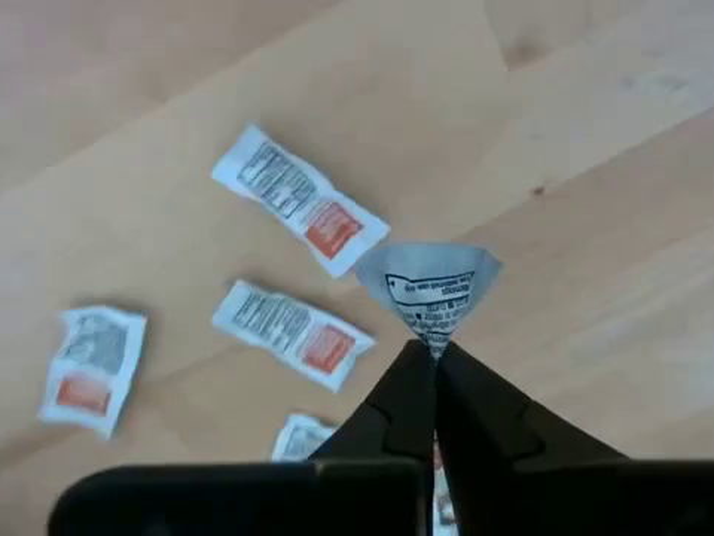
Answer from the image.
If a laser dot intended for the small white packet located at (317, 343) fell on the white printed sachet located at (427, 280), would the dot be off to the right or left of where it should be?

right

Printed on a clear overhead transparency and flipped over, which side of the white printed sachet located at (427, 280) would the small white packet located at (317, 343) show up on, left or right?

right

